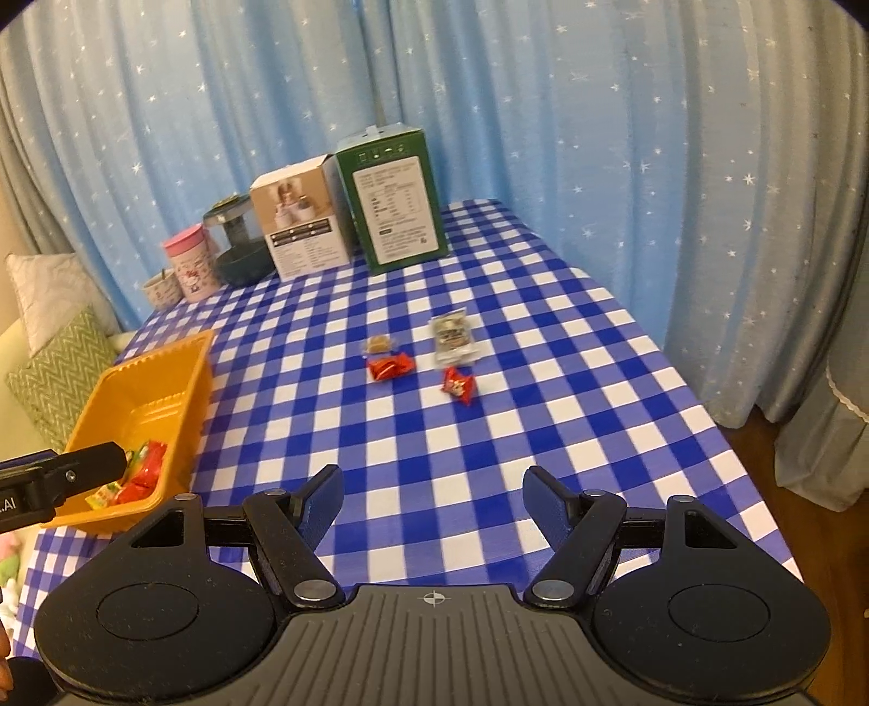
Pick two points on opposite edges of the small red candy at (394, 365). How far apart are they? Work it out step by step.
Physical span: about 4.7 cm
Edge pixels: (370, 371), (413, 361)
Apparent span = sqrt((413 - 370)^2 + (371 - 361)^2) = 44 px
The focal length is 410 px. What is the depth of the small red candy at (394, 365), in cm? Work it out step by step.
Distance from the camera = focal length * physical span / apparent span = 410 * 4.7 / 44 = 43.8 cm
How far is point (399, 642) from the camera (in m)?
0.047
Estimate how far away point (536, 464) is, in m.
0.314
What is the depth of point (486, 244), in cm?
62.4
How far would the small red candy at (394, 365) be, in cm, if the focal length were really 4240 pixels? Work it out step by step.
Distance from the camera = focal length * physical span / apparent span = 4240 * 4.7 / 44 = 452.9 cm
